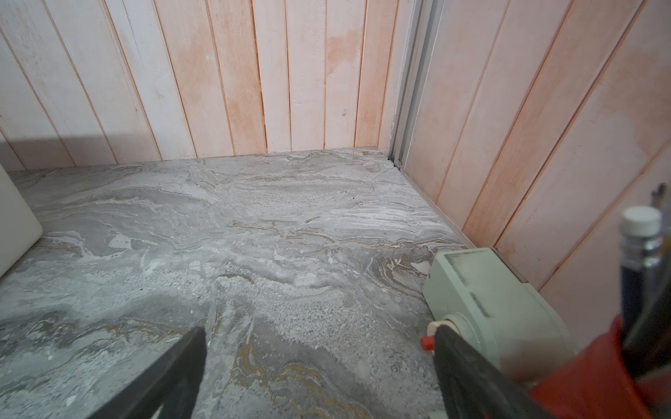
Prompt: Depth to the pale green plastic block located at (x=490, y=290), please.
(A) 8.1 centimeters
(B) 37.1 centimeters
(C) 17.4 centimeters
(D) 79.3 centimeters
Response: (C) 17.4 centimeters

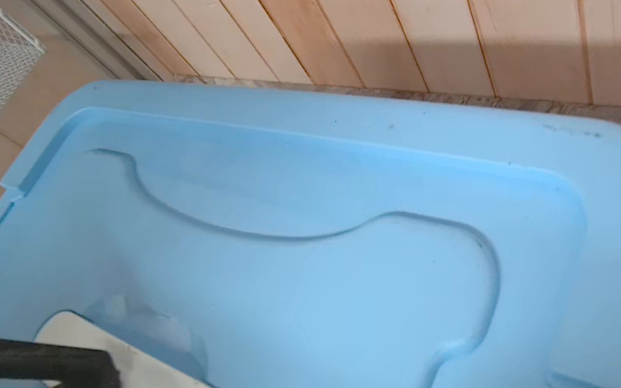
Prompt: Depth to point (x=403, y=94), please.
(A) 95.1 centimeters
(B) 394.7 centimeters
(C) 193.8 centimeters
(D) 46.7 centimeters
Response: (D) 46.7 centimeters

